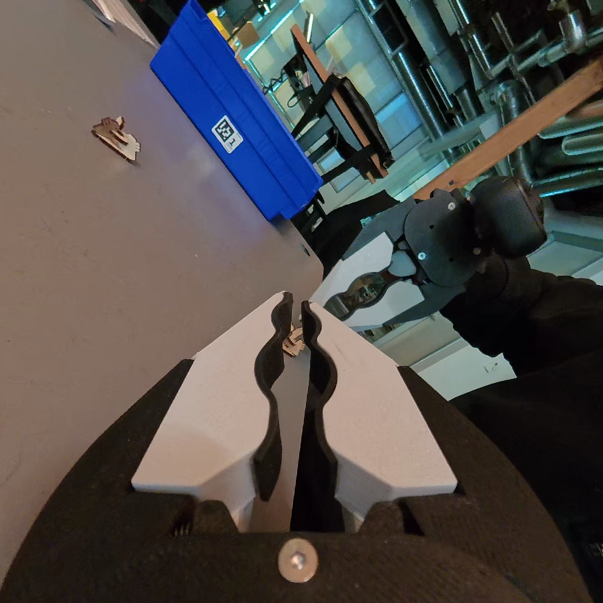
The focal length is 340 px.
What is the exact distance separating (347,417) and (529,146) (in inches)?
176.85

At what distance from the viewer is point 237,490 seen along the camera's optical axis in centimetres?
6.4

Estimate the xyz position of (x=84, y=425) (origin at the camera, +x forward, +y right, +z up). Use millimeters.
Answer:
(117, -78, -45)

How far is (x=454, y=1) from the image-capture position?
381.6cm

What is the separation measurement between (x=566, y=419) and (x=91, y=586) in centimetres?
30.3

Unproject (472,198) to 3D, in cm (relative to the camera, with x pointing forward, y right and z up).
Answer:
(20.9, 10.3, 6.0)

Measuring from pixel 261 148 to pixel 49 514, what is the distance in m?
0.528

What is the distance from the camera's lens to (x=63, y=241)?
16.5 centimetres

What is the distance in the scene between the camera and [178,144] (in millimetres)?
406

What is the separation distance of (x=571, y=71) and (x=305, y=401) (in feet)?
14.334

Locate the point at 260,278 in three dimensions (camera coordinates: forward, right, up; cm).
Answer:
(36.8, -4.5, 2.3)

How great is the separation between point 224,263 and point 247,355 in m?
0.223

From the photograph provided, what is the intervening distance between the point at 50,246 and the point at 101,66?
11.30 inches

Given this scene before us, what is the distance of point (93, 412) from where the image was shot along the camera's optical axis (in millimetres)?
122

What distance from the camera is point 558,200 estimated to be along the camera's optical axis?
152.58 inches

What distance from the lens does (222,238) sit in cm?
34.3

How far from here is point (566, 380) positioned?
0.904 ft

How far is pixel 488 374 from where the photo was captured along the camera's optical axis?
2856 mm
